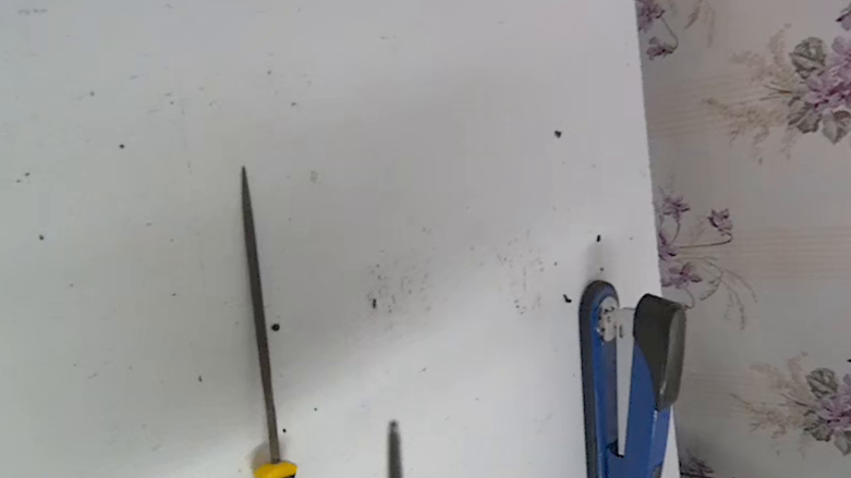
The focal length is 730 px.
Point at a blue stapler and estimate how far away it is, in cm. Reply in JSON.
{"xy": [627, 458], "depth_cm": 49.4}
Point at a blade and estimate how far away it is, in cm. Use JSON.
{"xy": [242, 169], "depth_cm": 29.8}
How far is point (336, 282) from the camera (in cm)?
33.7
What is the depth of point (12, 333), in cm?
24.2
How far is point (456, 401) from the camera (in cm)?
40.4
